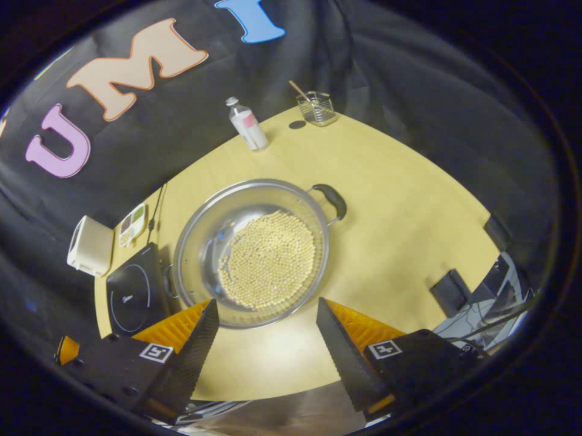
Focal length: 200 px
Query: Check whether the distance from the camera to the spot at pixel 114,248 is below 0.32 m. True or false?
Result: false
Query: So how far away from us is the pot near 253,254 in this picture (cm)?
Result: That's 35.0 cm.
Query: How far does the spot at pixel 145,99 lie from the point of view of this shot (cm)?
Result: Looks like 34.1 cm.
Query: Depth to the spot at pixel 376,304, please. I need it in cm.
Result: About 24.6 cm from the camera.
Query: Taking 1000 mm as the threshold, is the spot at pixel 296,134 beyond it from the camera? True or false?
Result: false
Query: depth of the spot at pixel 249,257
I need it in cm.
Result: Close to 35.0 cm.
